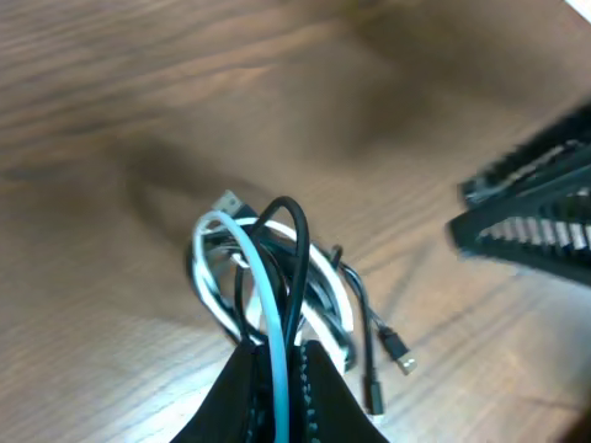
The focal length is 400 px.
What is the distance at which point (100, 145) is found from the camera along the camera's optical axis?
26.4cm

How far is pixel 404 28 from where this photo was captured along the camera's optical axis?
0.360 meters

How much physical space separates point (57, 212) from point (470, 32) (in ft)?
1.271

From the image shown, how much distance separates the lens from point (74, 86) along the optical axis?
265 mm

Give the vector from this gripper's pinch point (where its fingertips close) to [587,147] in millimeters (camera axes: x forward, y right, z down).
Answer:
(52, 110, -61)

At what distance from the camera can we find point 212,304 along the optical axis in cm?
26.0

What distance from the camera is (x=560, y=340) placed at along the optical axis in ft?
1.146

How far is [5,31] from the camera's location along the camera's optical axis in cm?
25.8

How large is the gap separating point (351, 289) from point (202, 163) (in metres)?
0.144

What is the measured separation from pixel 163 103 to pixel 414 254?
223 mm

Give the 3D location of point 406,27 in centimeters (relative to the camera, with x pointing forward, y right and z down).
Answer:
(36.1, 10.0, -17.4)

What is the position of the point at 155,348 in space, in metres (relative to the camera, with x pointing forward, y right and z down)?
(0.253, -0.090, 0.082)

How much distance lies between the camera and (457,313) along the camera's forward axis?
0.325 metres

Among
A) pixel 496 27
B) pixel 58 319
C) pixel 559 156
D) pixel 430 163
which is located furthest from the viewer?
pixel 496 27

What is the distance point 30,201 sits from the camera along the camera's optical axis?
245mm

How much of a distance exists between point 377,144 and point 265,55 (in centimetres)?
11.4

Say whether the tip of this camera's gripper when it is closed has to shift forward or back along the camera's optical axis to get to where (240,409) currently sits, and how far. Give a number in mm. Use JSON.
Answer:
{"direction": "back", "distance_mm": 32}

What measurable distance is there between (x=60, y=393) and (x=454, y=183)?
12.92 inches

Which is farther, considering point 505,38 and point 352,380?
point 505,38

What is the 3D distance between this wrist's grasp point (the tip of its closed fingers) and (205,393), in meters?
0.188

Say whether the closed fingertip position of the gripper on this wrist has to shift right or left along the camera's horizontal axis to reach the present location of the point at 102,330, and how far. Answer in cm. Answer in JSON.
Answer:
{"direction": "left", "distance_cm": 11.7}

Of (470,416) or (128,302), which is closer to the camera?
(128,302)

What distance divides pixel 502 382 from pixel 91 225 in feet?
1.090

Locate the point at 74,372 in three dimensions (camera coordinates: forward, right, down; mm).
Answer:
(237, -135, 92)

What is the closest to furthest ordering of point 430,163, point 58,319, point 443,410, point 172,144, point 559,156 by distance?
point 559,156, point 58,319, point 172,144, point 443,410, point 430,163

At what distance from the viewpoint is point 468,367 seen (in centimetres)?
31.9

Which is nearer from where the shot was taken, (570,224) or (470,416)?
(570,224)
